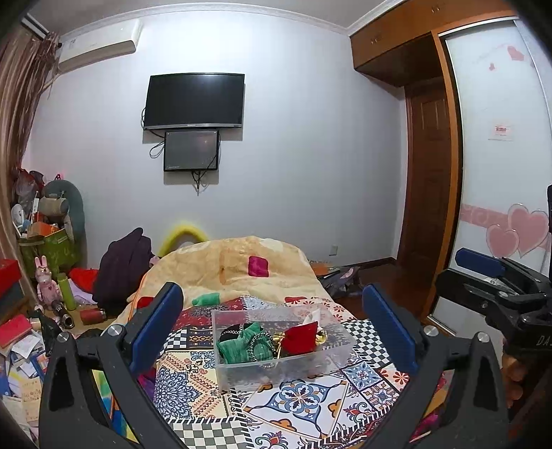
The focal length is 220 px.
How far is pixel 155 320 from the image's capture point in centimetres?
8.1

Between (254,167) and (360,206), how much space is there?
3.504 feet

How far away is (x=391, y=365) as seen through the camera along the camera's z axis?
344mm

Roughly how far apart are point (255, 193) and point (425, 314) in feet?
5.03

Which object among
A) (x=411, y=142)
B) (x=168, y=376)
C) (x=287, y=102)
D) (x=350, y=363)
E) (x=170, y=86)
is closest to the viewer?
(x=168, y=376)

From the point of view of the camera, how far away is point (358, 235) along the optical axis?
2.04 meters

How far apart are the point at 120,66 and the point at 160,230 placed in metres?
1.43

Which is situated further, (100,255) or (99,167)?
(100,255)

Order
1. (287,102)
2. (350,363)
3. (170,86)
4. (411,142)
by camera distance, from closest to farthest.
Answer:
(350,363) → (170,86) → (287,102) → (411,142)

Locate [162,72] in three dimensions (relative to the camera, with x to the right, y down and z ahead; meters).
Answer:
(-0.861, -1.158, 1.189)

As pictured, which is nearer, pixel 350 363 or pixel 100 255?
pixel 350 363

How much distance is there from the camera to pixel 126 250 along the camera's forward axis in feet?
2.63

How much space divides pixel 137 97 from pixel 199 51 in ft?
1.96

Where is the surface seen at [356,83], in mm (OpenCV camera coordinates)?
(770, -1348, 1663)

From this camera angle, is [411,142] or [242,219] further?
[411,142]

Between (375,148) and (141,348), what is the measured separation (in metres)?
2.22

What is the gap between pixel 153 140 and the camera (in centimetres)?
131.3

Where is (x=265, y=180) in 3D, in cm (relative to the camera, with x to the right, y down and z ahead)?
(-8.1, -33.7, 163.7)

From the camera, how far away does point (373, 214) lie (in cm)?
204.1

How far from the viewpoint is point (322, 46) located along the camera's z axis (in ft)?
4.87

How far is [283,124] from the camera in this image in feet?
5.16

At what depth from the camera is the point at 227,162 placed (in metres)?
1.52

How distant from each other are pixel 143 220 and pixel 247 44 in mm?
1638
